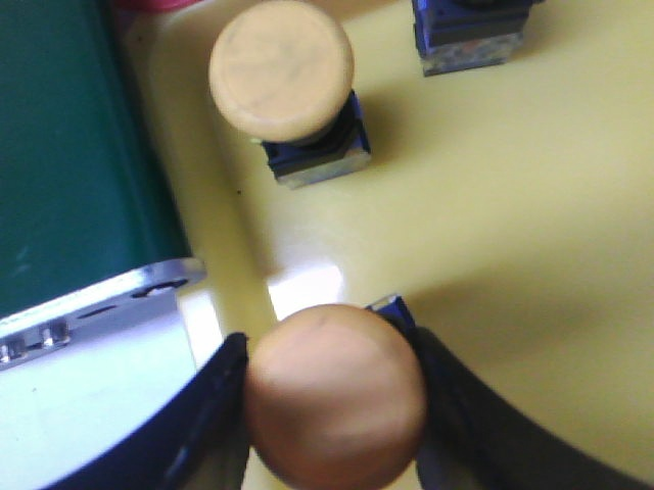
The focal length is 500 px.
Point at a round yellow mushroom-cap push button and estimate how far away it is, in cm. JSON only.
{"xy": [282, 63], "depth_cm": 12.9}
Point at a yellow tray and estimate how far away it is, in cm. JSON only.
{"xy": [501, 208], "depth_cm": 19.2}
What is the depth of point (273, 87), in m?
0.129
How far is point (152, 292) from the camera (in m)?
0.146
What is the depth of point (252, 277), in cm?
19.7
